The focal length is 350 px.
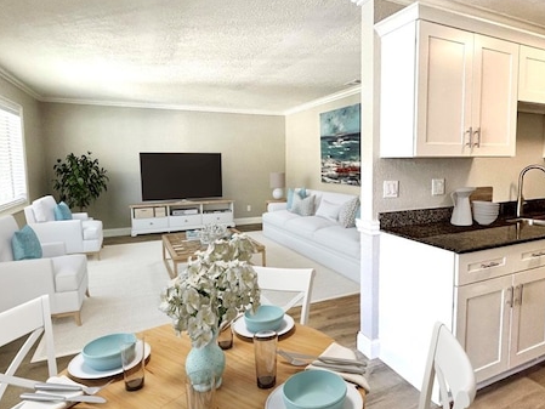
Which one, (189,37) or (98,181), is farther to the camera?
(98,181)

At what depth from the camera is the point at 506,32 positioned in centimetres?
216

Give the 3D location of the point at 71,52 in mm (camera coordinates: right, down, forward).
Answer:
(-2075, -1597, 3939)

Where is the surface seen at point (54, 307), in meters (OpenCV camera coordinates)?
(-1.78, 0.85, 3.24)

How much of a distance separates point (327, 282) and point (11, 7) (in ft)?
12.2

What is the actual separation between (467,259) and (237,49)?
298 centimetres

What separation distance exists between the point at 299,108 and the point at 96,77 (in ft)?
12.3

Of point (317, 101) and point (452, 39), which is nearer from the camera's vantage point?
point (452, 39)

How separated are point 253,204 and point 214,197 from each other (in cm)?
97

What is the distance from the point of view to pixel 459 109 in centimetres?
215

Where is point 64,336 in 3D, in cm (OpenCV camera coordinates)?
(-166, 107, 318)

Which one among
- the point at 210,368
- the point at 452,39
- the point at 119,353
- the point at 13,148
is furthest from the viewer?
the point at 13,148

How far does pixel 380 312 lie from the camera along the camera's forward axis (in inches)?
97.4

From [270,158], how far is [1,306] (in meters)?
5.72

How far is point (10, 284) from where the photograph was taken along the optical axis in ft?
10.3

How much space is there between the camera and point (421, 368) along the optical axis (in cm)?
211

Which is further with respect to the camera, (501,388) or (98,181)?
(98,181)

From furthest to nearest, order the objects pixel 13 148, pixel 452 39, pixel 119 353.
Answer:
pixel 13 148, pixel 452 39, pixel 119 353

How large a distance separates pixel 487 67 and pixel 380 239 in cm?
136

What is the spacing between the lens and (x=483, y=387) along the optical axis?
2.10 meters

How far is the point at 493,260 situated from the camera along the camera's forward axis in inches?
75.2

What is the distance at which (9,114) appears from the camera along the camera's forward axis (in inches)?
201

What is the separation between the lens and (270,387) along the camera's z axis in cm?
113
